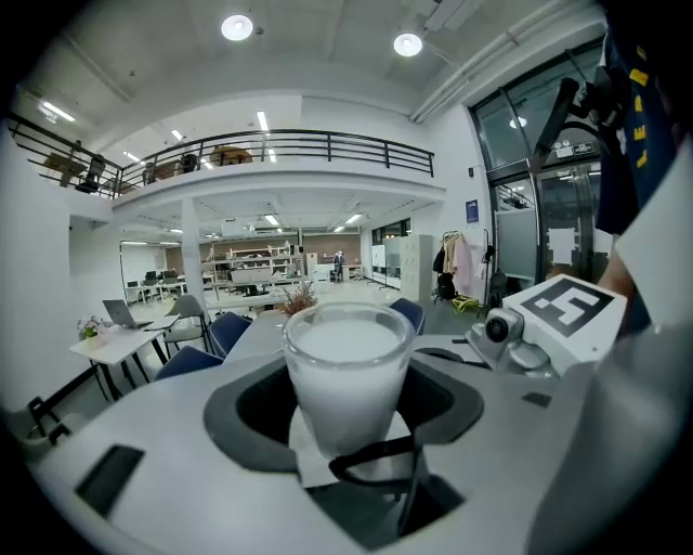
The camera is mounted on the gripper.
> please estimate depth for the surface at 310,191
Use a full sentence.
The distance between the camera and the surface at 310,191 comes out to 2.87 m.
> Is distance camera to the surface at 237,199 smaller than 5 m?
yes
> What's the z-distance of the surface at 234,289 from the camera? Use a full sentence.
The surface at 234,289 appears at a camera distance of 6.34 m.
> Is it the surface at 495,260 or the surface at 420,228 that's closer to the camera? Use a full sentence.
Between the surface at 495,260 and the surface at 420,228, the one more in the foreground is the surface at 495,260.
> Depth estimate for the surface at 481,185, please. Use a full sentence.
Measured from the camera, the surface at 481,185 is 2.45 m away.
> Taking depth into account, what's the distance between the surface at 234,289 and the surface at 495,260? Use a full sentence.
The distance separating the surface at 234,289 and the surface at 495,260 is roughly 8.77 m.
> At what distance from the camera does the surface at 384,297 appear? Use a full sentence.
The surface at 384,297 sits 4.86 m from the camera.
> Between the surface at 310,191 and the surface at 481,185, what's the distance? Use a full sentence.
Between the surface at 310,191 and the surface at 481,185, the distance is 3.38 m.
